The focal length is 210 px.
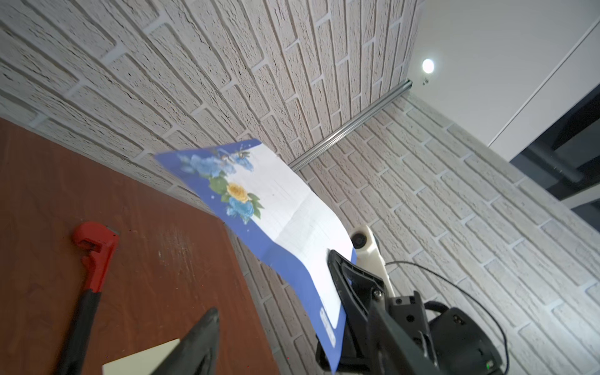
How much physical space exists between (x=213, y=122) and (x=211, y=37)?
0.196 metres

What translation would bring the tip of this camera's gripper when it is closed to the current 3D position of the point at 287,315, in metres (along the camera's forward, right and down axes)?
(0.630, -0.023, 0.334)

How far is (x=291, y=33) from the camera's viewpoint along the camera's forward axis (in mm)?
509

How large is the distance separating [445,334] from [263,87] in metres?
0.601

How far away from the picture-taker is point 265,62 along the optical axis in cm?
53.2

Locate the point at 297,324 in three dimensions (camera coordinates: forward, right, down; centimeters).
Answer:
(70.7, 1.0, 40.3)

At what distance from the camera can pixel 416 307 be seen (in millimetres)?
190

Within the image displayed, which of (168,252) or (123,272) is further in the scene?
(168,252)

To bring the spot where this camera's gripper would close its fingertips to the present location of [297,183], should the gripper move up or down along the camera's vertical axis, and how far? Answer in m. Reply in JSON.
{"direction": "up", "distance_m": 0.061}

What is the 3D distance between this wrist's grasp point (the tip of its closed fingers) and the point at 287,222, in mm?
70

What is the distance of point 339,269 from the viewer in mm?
172

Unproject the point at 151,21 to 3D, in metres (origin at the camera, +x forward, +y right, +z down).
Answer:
(0.378, -0.257, -0.292)

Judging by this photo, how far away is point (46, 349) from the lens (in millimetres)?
241

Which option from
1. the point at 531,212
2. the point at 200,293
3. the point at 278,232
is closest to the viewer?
the point at 278,232

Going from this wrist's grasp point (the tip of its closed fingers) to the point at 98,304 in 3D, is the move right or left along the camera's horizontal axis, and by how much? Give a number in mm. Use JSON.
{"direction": "left", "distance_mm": 291}

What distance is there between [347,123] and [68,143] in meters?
0.838

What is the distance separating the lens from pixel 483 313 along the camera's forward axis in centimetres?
57.5

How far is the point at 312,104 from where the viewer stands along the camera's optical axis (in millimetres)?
715

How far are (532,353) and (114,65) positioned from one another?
1120 millimetres

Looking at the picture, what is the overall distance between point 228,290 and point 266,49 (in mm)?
620

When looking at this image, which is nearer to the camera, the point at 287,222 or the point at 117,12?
the point at 287,222

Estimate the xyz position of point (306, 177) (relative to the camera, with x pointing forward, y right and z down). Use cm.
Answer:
(87.9, 4.8, -6.7)

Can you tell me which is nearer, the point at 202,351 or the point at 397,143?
the point at 202,351

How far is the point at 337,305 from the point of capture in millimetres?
159

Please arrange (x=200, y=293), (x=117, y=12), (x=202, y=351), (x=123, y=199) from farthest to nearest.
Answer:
(x=200, y=293)
(x=123, y=199)
(x=117, y=12)
(x=202, y=351)

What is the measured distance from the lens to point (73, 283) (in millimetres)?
300

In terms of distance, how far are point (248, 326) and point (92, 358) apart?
0.406 m
